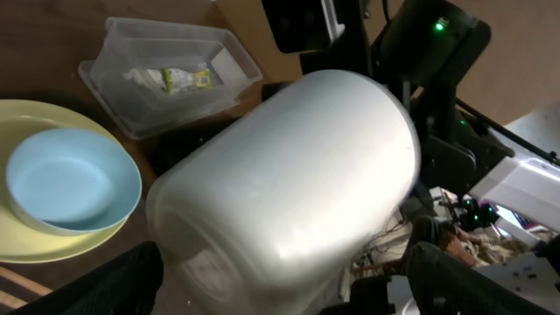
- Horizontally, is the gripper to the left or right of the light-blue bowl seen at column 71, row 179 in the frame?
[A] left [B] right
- [B] right
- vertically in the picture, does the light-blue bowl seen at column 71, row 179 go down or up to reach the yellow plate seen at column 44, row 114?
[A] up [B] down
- [A] up
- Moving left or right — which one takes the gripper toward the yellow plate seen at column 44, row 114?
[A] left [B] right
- [A] left
